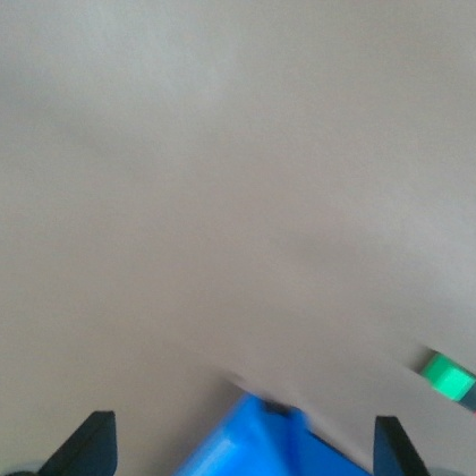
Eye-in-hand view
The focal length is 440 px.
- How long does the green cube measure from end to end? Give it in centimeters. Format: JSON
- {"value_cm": 5.1}
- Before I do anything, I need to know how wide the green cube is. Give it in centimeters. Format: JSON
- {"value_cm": 3.6}
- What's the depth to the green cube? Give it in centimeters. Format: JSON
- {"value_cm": 49.2}
